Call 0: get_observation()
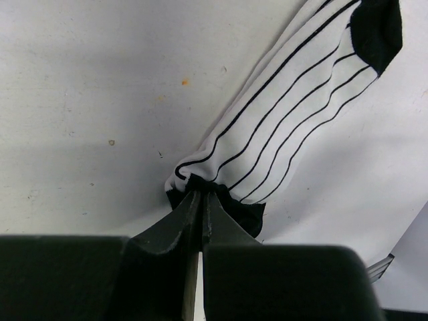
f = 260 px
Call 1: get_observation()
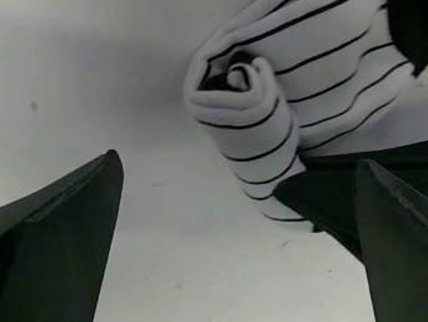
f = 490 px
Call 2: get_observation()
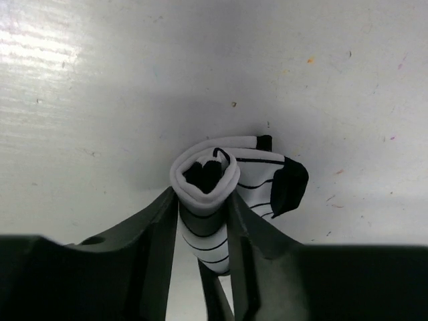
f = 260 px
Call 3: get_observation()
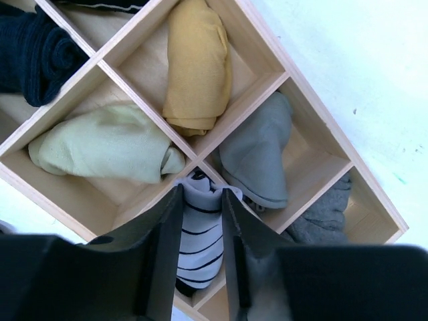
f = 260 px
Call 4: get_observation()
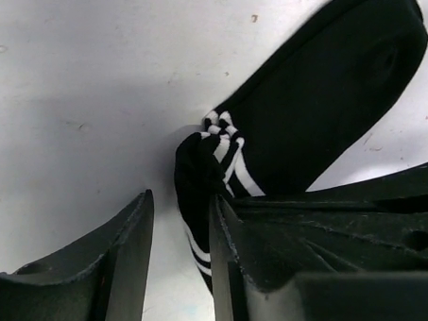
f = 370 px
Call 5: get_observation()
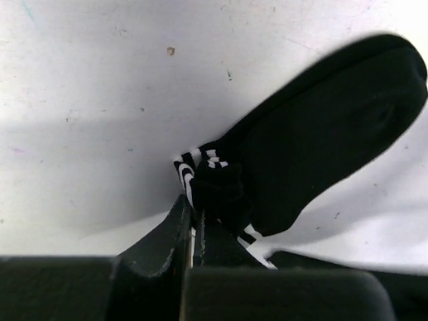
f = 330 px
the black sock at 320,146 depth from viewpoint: 15.8 cm
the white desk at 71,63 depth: 9.8 cm
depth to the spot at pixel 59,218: 12.9 cm
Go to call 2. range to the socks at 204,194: 12.7 cm
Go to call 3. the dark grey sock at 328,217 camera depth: 20.0 cm
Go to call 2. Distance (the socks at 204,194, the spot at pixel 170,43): 6.9 cm
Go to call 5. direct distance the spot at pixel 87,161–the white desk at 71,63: 3.7 cm
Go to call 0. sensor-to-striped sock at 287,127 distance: 16.9 cm
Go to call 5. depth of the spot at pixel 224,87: 12.6 cm
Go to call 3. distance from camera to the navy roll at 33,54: 13.4 cm
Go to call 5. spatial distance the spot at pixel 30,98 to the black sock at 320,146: 12.4 cm
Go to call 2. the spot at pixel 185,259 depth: 21.1 cm
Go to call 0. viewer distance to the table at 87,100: 10.4 cm
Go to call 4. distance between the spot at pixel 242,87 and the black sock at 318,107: 4.8 cm
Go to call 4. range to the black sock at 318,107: 18.0 cm
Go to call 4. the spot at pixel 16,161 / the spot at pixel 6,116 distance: 1.6 cm
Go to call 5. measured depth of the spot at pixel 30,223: 12.4 cm
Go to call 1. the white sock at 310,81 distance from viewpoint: 19.3 cm
